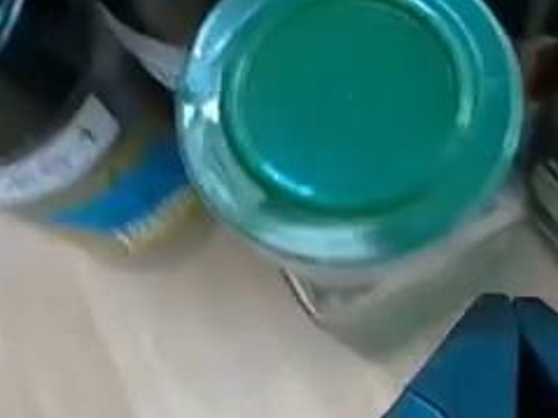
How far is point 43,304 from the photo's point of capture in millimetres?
263

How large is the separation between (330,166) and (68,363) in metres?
0.186

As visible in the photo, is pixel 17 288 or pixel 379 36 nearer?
pixel 379 36

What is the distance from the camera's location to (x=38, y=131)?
5.27 inches

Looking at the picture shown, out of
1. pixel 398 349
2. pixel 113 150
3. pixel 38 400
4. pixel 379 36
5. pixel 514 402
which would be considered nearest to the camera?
pixel 514 402

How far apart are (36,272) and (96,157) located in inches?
4.98

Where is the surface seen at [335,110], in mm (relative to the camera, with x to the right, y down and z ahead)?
(7, -12, 94)

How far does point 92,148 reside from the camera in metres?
0.149

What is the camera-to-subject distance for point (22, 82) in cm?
12.3

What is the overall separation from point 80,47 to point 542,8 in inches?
2.94

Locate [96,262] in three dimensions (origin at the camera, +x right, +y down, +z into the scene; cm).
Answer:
(-5.7, 1.7, 26.2)

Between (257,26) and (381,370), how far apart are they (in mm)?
140

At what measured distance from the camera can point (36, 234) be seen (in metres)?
0.271

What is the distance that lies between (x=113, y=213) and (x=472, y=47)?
10.6 cm

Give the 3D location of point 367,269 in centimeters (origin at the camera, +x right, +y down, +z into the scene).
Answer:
(1.1, 0.7, 9.3)

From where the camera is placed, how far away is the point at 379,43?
0.095m

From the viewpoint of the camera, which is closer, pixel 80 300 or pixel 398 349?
pixel 398 349

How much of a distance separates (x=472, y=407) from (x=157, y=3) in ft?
0.235

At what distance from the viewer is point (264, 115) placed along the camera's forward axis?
0.313 ft

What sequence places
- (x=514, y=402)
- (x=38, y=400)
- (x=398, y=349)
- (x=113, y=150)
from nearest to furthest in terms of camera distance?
(x=514, y=402), (x=113, y=150), (x=398, y=349), (x=38, y=400)

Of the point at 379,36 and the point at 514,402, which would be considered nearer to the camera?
the point at 514,402

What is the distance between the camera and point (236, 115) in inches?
3.78

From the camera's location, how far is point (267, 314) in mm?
244
